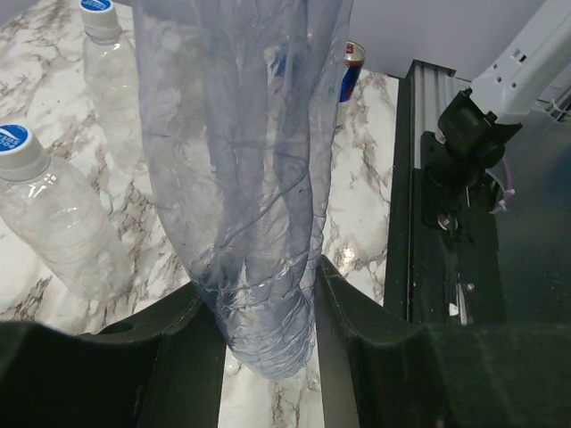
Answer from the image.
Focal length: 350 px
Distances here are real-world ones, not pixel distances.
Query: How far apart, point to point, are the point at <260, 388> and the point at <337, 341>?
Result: ~32.2 cm.
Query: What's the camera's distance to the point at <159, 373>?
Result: ~6.5 cm.
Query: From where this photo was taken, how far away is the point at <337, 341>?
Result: ~7.2 cm.
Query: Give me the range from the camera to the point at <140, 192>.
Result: ~46.1 cm.
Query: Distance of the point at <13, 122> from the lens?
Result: ~49.2 cm.
